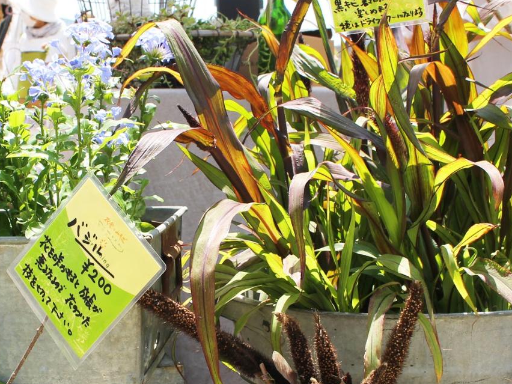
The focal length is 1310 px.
### Would you mind estimating how wide the handwritten japanese price tag at pixel column 85, row 268 is (mm)?
115 mm.

